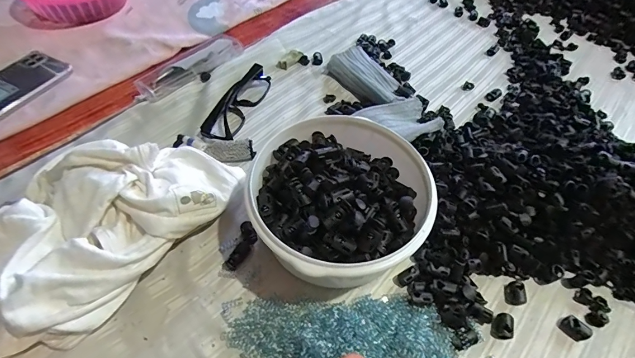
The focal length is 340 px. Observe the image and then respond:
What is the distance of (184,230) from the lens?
12.46 inches

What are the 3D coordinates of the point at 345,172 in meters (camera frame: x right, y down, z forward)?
(0.026, -0.006, 0.311)

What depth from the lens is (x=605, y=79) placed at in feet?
1.672

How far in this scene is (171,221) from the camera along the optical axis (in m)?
0.309

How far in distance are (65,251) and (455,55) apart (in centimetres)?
56.4

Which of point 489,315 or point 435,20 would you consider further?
point 435,20

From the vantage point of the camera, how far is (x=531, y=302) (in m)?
0.315

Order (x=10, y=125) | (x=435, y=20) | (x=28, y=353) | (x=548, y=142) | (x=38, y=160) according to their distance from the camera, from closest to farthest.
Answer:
(x=28, y=353) → (x=548, y=142) → (x=38, y=160) → (x=10, y=125) → (x=435, y=20)

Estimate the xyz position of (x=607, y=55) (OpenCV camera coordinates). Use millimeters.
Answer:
(467, -199, 551)

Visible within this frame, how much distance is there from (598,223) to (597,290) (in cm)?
6.3

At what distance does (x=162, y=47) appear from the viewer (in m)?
0.544

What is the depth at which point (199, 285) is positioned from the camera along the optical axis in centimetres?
31.7

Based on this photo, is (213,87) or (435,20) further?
(435,20)

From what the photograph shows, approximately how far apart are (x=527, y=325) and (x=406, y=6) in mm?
558

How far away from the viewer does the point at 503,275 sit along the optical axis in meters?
0.326

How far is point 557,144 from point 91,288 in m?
0.461

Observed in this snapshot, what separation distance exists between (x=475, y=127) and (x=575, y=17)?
0.389m

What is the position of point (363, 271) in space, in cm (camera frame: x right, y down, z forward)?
(3.5, 6.9, 25.7)

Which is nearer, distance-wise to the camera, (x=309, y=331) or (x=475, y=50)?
(x=309, y=331)

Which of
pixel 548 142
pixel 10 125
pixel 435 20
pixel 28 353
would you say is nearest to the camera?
pixel 28 353

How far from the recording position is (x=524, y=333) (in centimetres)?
29.9

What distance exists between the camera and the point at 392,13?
0.617 metres

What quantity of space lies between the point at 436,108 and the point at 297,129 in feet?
0.758
